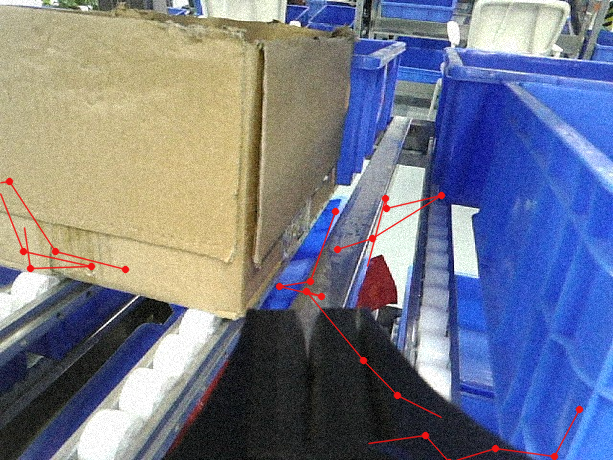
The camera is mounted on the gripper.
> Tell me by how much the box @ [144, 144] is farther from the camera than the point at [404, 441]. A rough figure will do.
23 cm
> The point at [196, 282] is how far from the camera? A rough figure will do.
34 cm
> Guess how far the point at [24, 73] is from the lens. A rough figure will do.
30 cm
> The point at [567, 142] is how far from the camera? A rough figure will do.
25 cm
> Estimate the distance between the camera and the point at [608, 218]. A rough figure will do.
20 cm
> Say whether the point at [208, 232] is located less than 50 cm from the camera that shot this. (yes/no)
yes
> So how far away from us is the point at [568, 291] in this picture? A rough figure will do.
22 cm
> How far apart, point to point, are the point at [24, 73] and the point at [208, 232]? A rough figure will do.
15 cm
